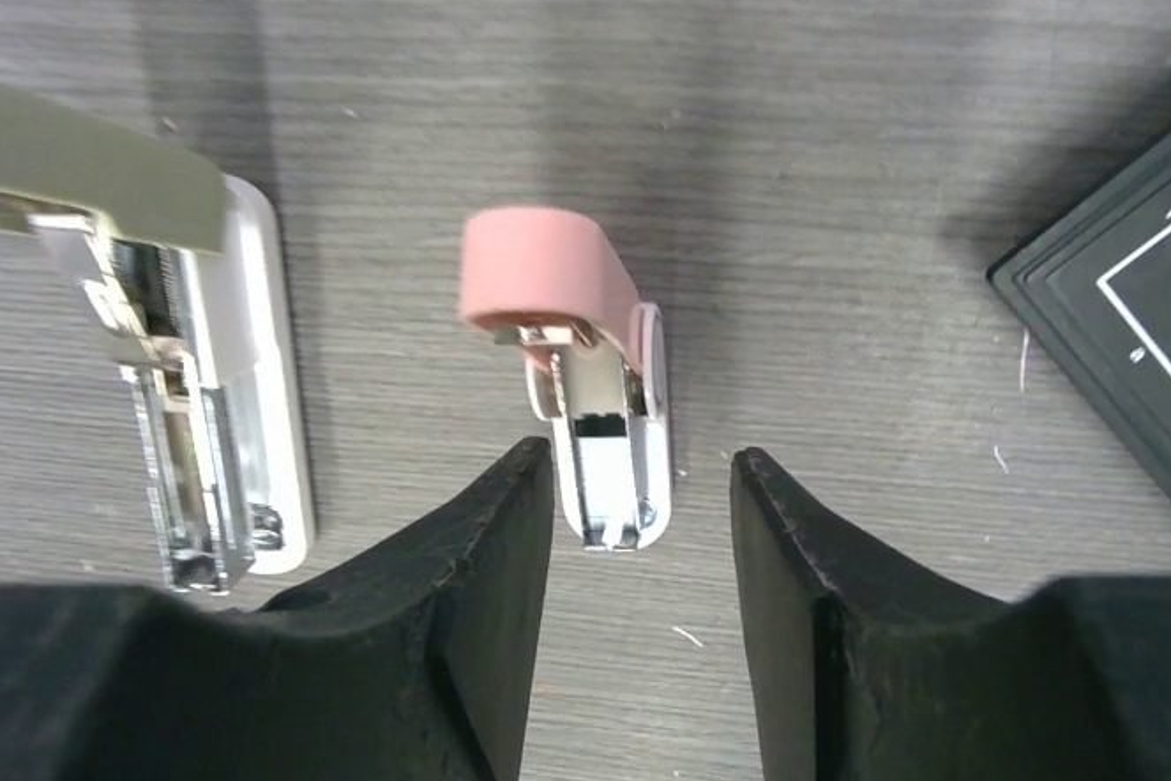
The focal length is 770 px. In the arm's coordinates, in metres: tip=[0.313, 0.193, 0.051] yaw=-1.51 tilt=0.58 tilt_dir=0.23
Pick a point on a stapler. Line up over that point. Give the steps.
Stapler: pixel (156, 232)
Spot straight below the gripper: (651, 421)
Offset right in the picture: about -0.090 m
Offset up in the picture: about 0.045 m
Picture right, in the arm's axes = (cos(yaw), sin(yaw)) = (cos(-1.51), sin(-1.51)) = (0.061, -0.998)
Picture up, in the arm's axes = (-sin(yaw), cos(yaw)) = (0.998, 0.061)
Move = offset right * picture right + offset up * picture up = -0.090 * (0.061, -0.998) + 0.045 * (0.998, 0.061) = (0.039, 0.093) m
New position = tip + move = (0.313, 0.193) + (0.039, 0.093) = (0.352, 0.286) m
Length of the move = sqrt(0.039^2 + 0.093^2) = 0.101 m
Lined up to begin with (within 0.02 m)? 0.101 >= 0.02, so no
